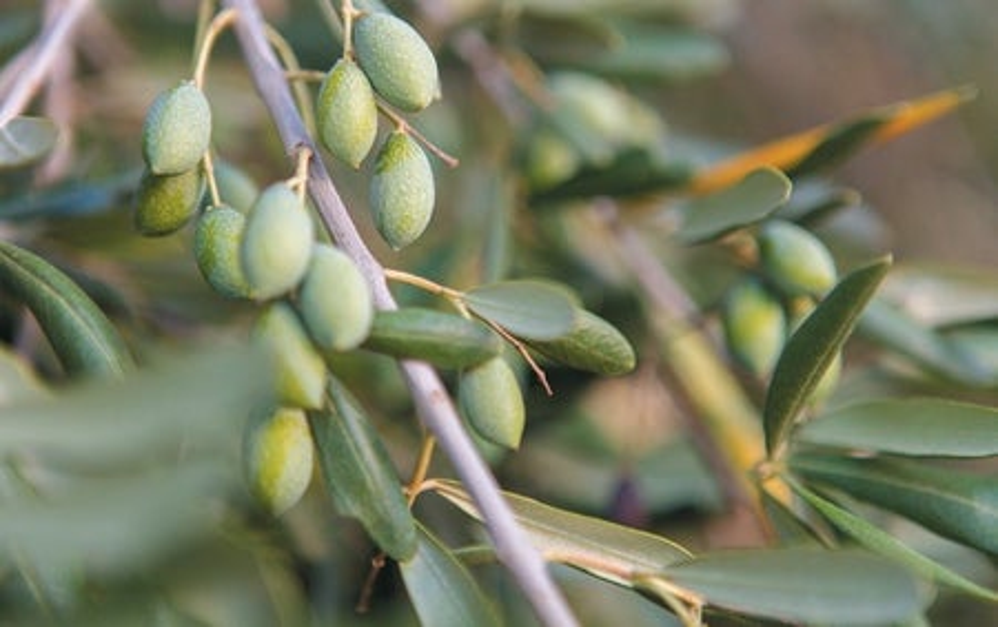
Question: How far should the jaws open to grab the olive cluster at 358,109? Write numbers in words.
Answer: Two centimetres

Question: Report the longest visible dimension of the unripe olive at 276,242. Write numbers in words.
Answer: Two centimetres

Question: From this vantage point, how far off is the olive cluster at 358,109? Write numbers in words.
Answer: Thirty-nine centimetres

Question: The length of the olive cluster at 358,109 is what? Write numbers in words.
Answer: Four centimetres

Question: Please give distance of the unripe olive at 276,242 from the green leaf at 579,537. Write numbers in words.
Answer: Eight centimetres

